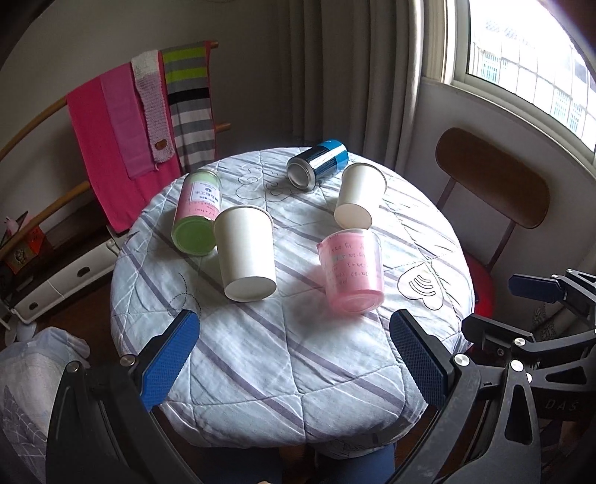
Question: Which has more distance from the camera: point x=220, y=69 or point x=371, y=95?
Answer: Point x=220, y=69, I'd say.

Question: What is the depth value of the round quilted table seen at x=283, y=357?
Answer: It's roughly 7.7 inches from the lens.

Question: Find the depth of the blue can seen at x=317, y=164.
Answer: Depth: 14.1 inches.

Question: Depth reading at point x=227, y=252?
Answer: Point x=227, y=252 sits about 8.8 inches away.

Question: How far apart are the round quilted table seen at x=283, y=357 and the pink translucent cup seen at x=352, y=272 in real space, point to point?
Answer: Straight line: 4.0 inches.

